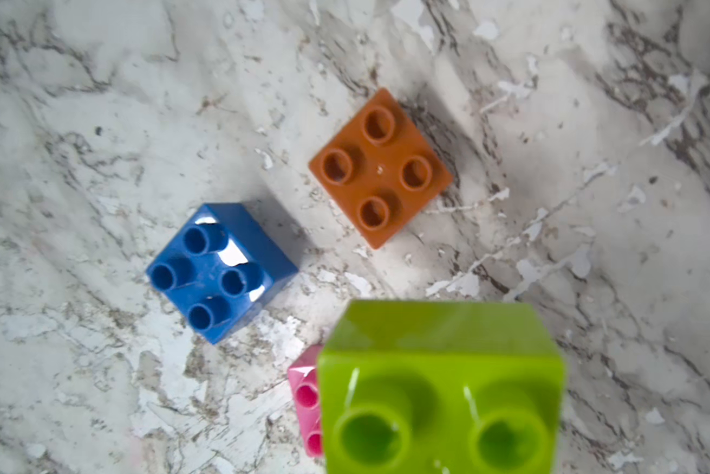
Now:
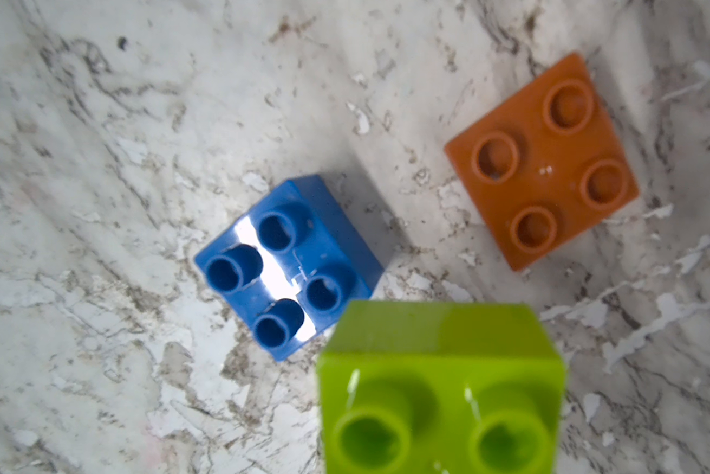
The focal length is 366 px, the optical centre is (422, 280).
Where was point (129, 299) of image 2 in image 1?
[111, 320]
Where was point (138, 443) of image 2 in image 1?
[123, 444]
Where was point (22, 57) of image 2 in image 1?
[33, 150]
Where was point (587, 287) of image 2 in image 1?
[458, 263]
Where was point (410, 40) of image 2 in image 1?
[292, 99]
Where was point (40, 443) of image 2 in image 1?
[47, 454]
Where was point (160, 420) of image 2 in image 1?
[140, 421]
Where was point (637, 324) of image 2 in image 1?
[505, 289]
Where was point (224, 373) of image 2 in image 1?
[186, 373]
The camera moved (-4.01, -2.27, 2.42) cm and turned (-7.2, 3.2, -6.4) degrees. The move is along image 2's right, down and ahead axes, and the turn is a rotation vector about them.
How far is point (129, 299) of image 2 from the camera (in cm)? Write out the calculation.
In image 1: (111, 320)
Lens distortion: small
Corrected for the turn = (111, 320) rotated by (7.2, -3.2, 6.4) degrees = (74, 237)
Parallax in y = 237 - 299 = -62 px
Pixels from centre = 237 - 280 = -43 px
Depth = (focal length × move down - pixels from centre × move ahead) / parallax = (366 × (-2.27) - (-43) × 2.42) / (-62) = (-830.82 - (-104.06)) / (-62) = -726.76 / (-62) = 11.7 cm
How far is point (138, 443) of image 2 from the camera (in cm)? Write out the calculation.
In image 1: (123, 444)
Lens distortion: small, but non-square pixels can throw off triangulation
Depth ≈ 12.7 cm
